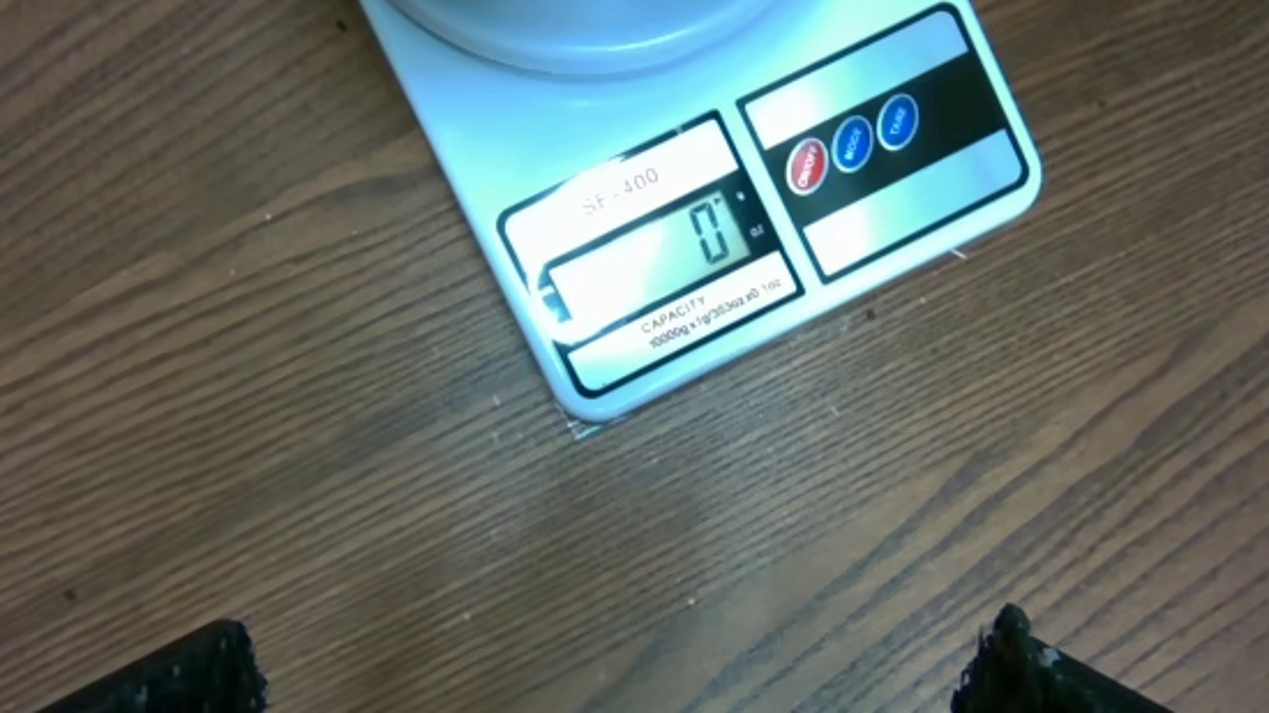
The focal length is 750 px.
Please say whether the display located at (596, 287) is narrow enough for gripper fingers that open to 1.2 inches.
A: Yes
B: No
A
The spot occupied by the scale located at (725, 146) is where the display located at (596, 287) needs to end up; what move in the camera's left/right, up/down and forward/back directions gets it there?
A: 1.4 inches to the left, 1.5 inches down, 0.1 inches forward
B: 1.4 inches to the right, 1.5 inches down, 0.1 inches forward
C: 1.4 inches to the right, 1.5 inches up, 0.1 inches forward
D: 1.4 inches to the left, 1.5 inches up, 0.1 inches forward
C
